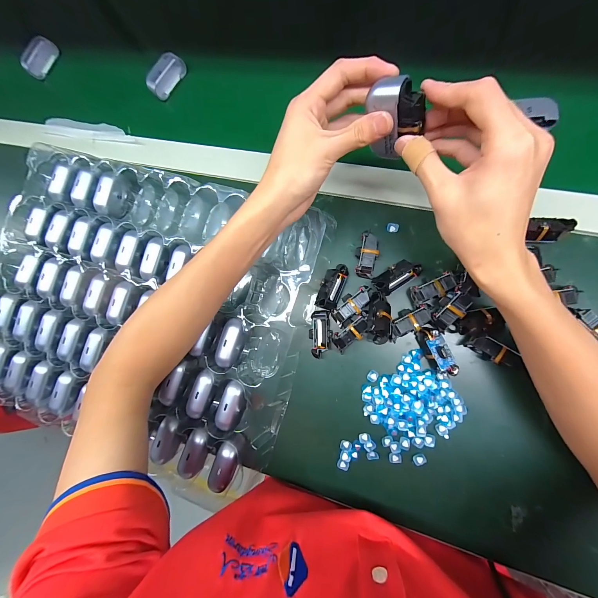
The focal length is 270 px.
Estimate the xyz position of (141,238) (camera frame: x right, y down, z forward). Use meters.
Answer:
(-0.201, -0.077, 0.340)

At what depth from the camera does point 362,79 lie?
8.31 inches

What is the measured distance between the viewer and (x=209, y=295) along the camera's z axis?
26.3 centimetres

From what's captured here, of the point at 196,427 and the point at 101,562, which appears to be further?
the point at 196,427

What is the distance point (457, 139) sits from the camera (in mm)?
220

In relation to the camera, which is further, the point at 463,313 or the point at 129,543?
the point at 463,313

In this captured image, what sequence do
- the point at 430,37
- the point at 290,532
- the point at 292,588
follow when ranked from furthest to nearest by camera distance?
the point at 430,37 → the point at 290,532 → the point at 292,588

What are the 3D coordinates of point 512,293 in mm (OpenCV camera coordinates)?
(163, -4, 202)

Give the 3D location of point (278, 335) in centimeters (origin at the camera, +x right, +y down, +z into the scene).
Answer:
(-2.6, 4.4, 32.6)

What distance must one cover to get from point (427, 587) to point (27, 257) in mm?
570

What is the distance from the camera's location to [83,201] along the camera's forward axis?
367 mm

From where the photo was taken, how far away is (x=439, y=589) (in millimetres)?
197

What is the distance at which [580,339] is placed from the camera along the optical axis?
204 mm

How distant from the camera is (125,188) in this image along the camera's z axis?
0.370 metres

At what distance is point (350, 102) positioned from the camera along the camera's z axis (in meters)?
0.233

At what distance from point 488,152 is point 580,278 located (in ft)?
0.693

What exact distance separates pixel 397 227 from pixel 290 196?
146 millimetres

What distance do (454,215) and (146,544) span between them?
326mm

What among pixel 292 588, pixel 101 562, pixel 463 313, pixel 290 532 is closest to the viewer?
pixel 101 562

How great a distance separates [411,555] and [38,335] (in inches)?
19.39

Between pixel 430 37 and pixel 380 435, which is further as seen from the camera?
pixel 430 37

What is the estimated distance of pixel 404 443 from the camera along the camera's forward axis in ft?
0.953

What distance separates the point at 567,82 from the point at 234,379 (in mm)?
565
